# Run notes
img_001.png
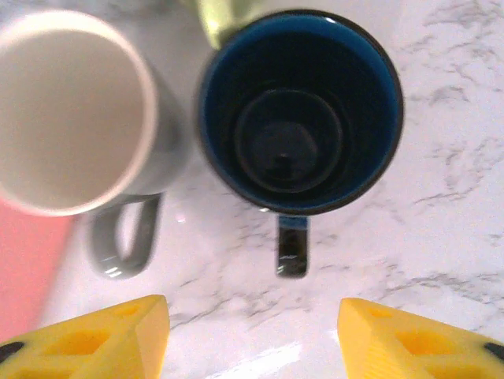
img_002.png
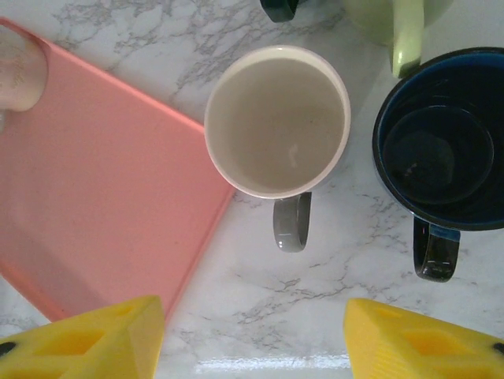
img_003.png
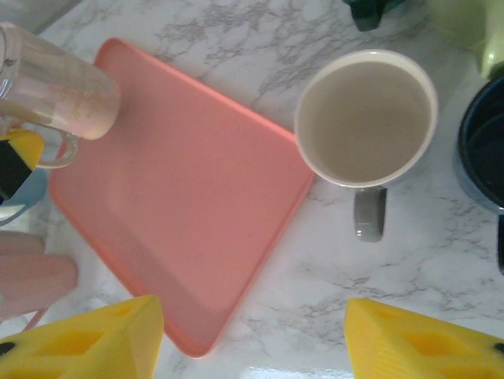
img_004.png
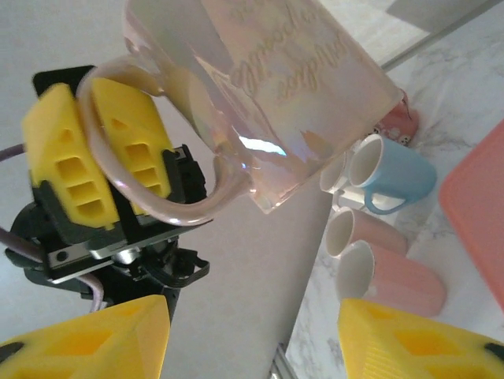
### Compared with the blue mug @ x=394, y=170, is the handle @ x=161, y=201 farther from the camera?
No.

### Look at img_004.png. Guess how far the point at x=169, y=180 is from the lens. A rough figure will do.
It's 6 in away.

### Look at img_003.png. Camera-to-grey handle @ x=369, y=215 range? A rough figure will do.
I'd estimate 8 in.

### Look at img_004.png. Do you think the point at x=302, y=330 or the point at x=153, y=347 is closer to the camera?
The point at x=153, y=347, by the look of it.

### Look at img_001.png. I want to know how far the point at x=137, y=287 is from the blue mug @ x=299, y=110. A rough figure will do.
I get 7 in.

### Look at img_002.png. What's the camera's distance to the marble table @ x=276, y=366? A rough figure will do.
11 in from the camera.

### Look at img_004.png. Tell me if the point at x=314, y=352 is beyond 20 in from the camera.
Yes.

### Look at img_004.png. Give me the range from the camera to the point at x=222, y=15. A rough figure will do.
The depth is 5 in.

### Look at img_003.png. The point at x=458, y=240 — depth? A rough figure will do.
Its depth is about 9 in.

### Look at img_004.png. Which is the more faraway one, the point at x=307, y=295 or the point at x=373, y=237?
The point at x=307, y=295, by depth.

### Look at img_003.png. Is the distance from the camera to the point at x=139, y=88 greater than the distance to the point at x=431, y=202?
Yes.

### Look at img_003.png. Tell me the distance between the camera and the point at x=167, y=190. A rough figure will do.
The depth is 15 in.

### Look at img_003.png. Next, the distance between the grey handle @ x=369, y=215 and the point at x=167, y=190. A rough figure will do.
I get 10 in.

